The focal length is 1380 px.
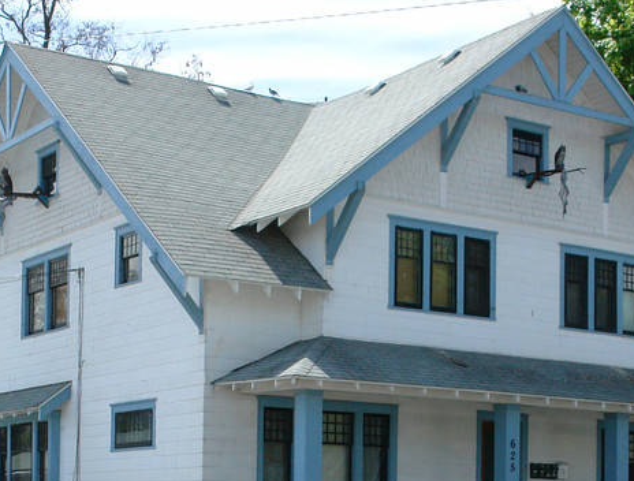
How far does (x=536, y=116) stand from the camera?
25331mm

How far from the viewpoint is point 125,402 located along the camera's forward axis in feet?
76.8

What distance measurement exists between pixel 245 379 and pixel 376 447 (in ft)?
11.0

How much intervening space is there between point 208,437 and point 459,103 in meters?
7.02

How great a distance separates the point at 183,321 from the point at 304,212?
8.91 ft

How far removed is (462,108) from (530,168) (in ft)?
8.29

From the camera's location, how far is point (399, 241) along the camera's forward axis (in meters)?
23.5

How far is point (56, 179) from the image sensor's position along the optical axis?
26.5m

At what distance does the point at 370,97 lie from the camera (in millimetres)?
27403

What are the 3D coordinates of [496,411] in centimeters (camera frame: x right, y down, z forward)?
(291, 278, 2214)

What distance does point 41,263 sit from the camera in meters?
26.9

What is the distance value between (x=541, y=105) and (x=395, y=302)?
450cm

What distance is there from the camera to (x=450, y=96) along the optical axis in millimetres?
22841

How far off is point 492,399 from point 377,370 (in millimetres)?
1974

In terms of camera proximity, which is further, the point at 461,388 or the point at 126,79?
the point at 126,79

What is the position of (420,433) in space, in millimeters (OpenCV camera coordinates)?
(1761, 3300, 23330)

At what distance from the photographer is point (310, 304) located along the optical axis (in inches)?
884

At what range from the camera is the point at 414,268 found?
23572 mm

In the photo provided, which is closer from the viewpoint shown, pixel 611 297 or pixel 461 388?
pixel 461 388

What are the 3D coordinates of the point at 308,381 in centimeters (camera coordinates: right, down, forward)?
(-13, 205, 1988)
